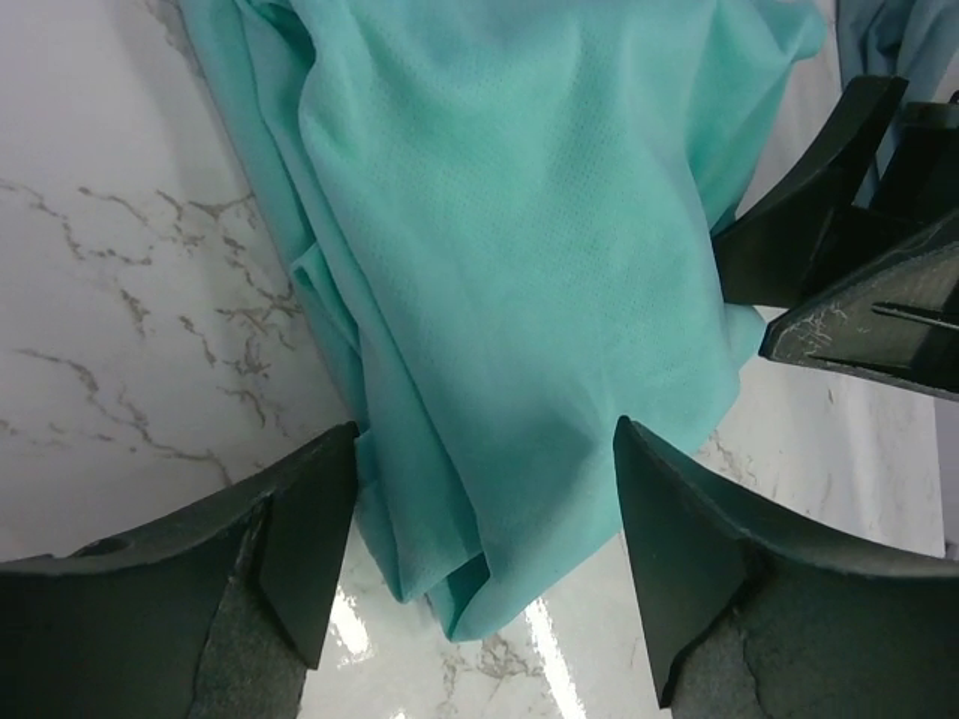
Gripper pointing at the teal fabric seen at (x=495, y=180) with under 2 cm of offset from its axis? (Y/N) N.
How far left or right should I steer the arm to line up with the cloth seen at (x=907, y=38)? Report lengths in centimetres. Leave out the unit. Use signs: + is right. 27.0
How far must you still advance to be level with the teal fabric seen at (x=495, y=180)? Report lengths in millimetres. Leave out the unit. 43
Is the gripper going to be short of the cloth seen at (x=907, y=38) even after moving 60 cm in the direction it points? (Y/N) N.
